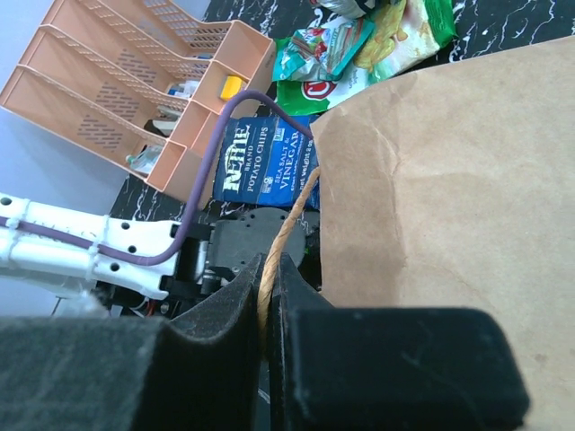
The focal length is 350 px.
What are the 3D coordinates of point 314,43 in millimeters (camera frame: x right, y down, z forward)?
(38, -250, 501)

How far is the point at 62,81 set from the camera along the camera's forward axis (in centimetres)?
66.9

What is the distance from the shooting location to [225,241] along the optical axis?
245 mm

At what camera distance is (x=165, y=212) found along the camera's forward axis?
0.692 metres

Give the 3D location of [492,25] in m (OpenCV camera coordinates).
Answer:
(0.254, -0.241, 0.434)

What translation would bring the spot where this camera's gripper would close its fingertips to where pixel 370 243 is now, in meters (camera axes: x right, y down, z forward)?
(0.053, -0.003, 0.044)

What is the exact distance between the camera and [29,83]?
0.629 m

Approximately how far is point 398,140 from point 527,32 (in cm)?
32.9

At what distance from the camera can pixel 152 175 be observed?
59.7 cm

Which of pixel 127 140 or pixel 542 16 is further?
pixel 127 140

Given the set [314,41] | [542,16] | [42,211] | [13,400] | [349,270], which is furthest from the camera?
[314,41]

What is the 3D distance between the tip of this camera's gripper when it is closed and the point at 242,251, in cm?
9.3

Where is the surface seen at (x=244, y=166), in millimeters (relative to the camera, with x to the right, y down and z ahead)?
(-69, -83, 564)

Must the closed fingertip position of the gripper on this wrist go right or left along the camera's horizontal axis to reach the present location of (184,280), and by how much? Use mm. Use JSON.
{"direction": "left", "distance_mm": 77}

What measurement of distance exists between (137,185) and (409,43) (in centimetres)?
62.0

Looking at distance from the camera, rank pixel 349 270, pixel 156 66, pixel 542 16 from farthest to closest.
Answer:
pixel 156 66, pixel 542 16, pixel 349 270

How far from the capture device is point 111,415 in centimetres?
2.8

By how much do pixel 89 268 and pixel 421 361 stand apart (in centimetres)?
28.6

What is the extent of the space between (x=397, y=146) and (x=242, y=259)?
0.403ft

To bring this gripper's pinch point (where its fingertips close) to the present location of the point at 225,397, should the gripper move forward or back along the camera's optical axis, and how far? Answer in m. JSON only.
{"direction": "back", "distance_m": 0.099}

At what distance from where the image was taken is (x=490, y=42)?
1.404ft

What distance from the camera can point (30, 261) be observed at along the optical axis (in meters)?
0.257

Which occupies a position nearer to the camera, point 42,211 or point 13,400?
point 13,400

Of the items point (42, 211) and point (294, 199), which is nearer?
point (42, 211)

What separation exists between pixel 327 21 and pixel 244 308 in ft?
2.128

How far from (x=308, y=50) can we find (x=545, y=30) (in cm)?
29.2

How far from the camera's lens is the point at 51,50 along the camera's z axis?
0.644 metres
